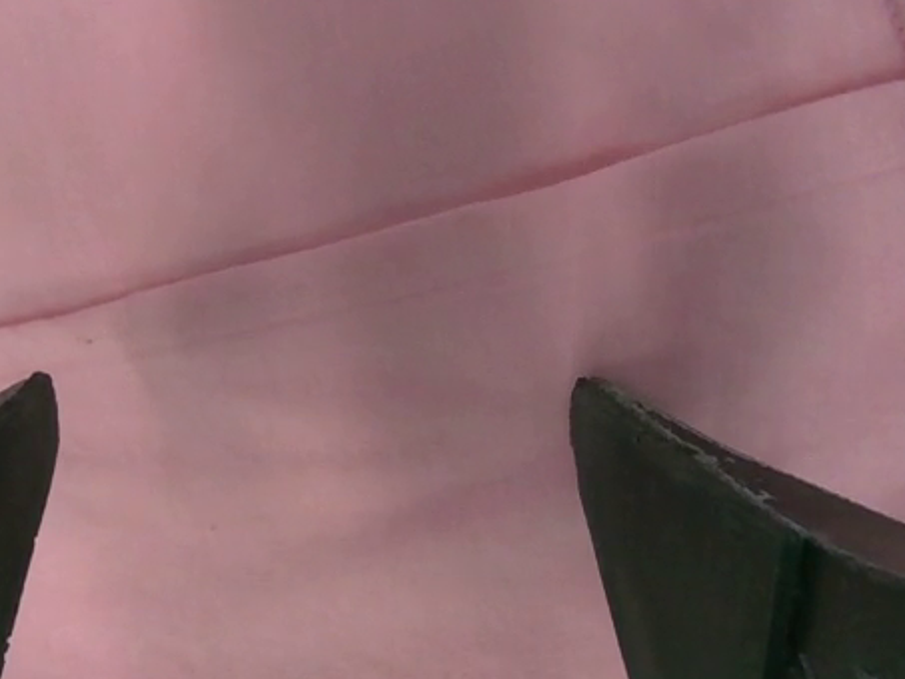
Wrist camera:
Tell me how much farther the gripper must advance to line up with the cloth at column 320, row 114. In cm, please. Approx. 4.2 cm.
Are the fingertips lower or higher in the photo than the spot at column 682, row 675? Higher.
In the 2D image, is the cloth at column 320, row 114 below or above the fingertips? Above.
